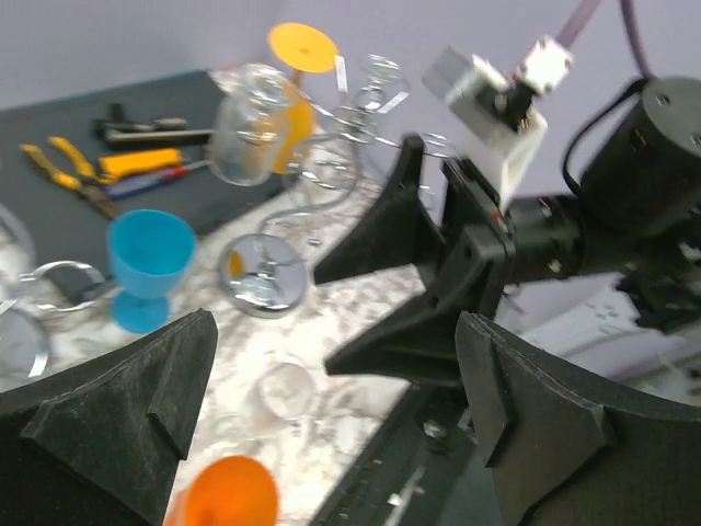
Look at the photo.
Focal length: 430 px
**Question:** camera to the point at (585, 98) distance pls
(Unit: cm) Round it. Just the number.
**Answer:** 69

**Question:** camera to the point at (668, 224) distance pls
(Unit: cm) Round it. Just the number.
**Answer:** 22

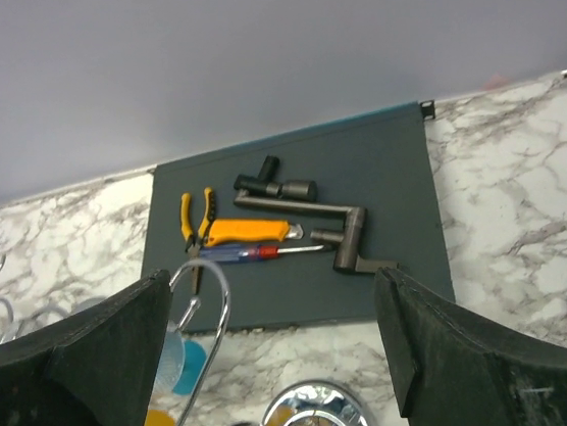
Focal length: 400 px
**Question:** camera to the point at (222, 120) distance pls
(Unit: cm) Round it. Just the number.
**Answer:** 65

**Question:** camera to the point at (455, 347) distance pls
(Unit: cm) Round it. Just the number.
**Answer:** 8

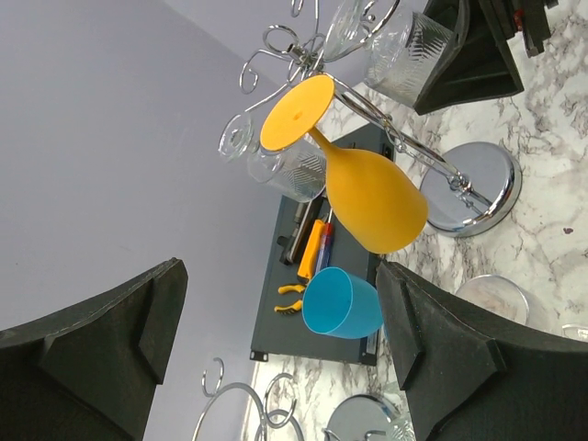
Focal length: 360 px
**Question:** camera to the point at (150, 76) distance pls
(Unit: cm) Round it. Just the number.
**Answer:** 74

**Question:** camera to the point at (74, 403) distance pls
(Unit: cm) Round it. Just the number.
**Answer:** 8

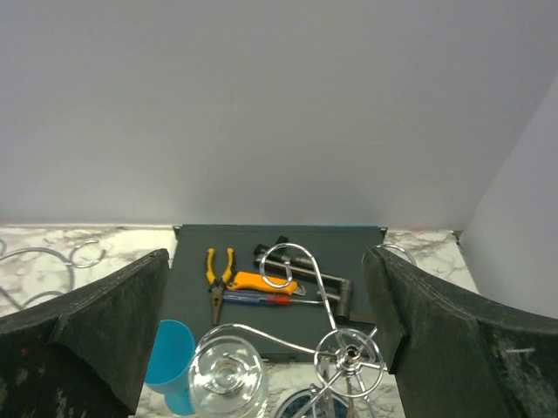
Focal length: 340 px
**Question:** camera to the point at (153, 77) distance pls
(Unit: cm) Round it. Just the number.
**Answer:** 57

**Question:** camera to the point at (130, 397) distance pls
(Unit: cm) Round it. Just the number.
**Answer:** 11

